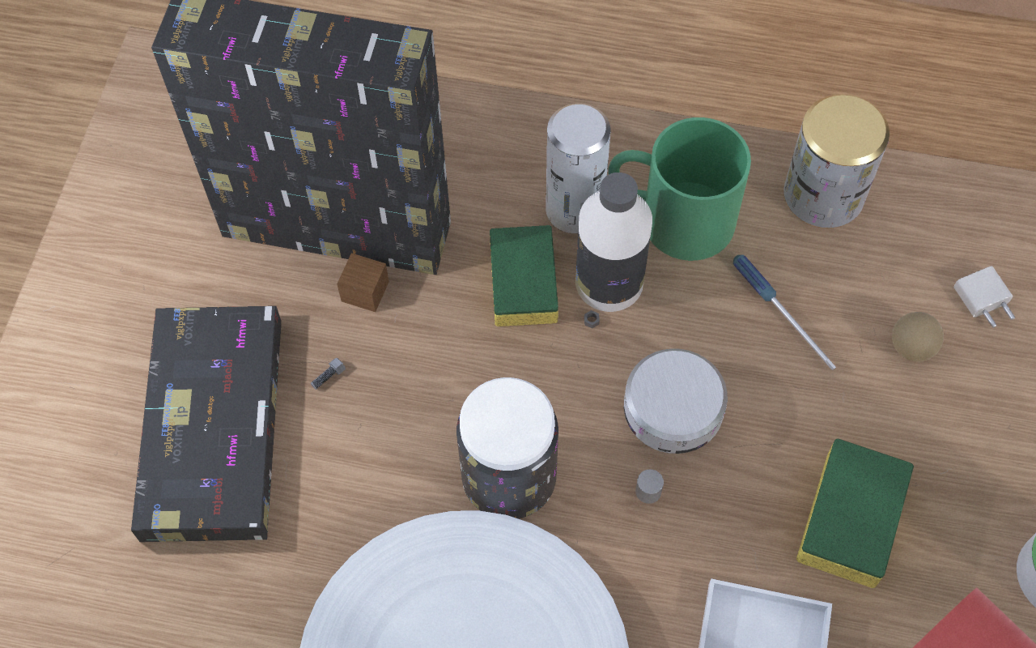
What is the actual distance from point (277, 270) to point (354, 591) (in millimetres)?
315

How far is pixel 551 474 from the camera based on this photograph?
3.712ft

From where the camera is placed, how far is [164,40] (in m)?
1.057

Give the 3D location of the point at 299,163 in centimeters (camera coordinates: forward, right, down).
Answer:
(115.6, -17.7, -13.0)

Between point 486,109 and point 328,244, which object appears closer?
point 328,244

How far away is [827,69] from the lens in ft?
7.605

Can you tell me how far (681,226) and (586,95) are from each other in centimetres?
110.1

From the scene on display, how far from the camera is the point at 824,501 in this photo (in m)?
1.142

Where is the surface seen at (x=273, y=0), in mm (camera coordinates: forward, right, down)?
(2393, -411, -543)

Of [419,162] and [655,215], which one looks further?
[655,215]

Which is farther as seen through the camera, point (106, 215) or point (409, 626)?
point (106, 215)

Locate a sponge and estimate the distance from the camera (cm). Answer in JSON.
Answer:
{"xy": [524, 275], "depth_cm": 124.5}

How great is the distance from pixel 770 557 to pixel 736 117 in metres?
1.242

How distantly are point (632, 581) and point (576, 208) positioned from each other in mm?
329

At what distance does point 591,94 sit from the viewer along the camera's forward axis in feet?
7.542

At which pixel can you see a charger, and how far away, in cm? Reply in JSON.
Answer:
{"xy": [984, 293], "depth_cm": 124.7}

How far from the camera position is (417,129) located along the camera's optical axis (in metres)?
1.078

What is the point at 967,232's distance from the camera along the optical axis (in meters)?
1.295

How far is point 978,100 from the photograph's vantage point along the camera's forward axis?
2287 millimetres
